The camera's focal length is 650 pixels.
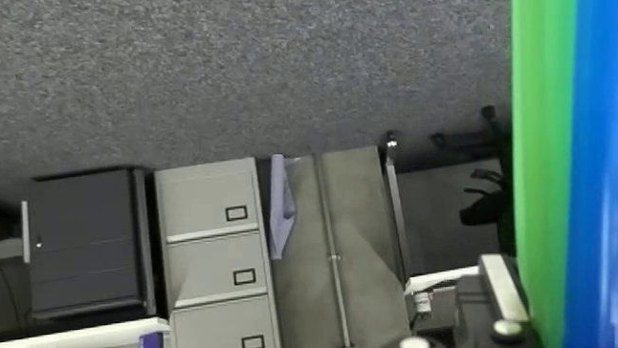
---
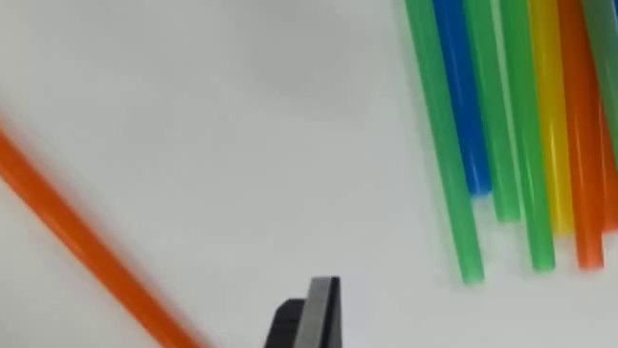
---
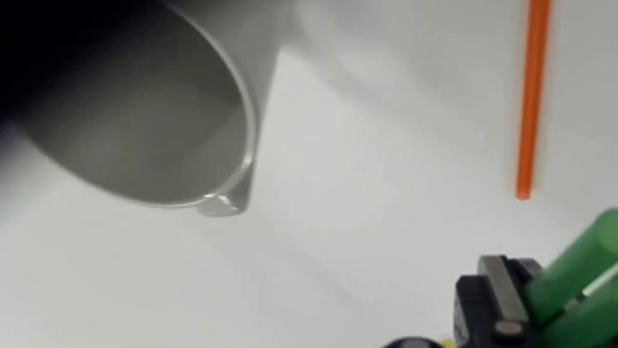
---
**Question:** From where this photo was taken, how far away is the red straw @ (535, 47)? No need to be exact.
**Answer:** 1 ft

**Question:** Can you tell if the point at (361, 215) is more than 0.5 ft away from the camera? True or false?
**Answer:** true

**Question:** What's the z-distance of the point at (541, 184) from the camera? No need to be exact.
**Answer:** 1 ft

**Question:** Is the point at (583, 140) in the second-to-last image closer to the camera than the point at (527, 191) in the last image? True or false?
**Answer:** true

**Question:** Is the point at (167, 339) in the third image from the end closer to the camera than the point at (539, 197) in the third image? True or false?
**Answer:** false

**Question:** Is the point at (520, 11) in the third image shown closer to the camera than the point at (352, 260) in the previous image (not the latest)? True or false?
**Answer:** false

